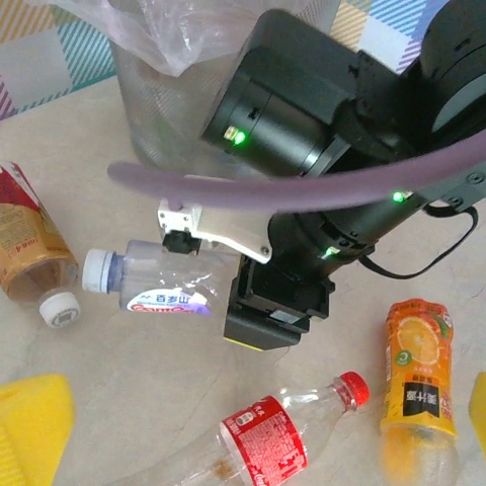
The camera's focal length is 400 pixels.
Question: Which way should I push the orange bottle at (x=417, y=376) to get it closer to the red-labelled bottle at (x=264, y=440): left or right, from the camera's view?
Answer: Left.

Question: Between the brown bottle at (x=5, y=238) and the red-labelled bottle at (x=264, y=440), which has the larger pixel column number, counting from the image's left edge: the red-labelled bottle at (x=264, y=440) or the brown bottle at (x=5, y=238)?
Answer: The red-labelled bottle.

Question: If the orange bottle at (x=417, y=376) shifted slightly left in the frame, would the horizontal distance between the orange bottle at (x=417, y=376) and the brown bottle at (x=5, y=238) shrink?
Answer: Yes.

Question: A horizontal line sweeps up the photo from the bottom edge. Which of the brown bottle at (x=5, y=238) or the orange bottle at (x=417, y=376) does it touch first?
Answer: The orange bottle.

